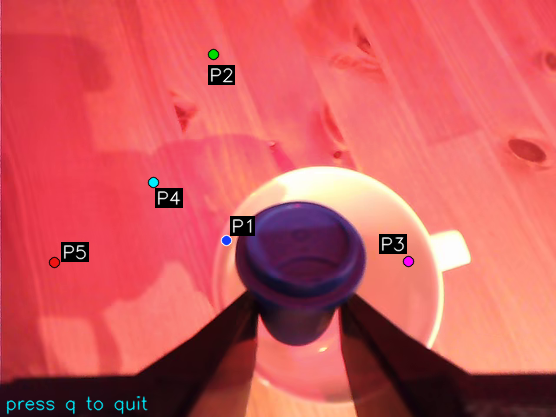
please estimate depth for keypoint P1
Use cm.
about 13.7 cm

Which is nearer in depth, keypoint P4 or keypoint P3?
keypoint P3

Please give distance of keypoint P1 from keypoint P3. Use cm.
about 7.1 cm

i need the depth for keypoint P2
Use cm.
about 25.2 cm

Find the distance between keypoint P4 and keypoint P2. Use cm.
about 9.5 cm

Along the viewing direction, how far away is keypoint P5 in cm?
about 20.0 cm

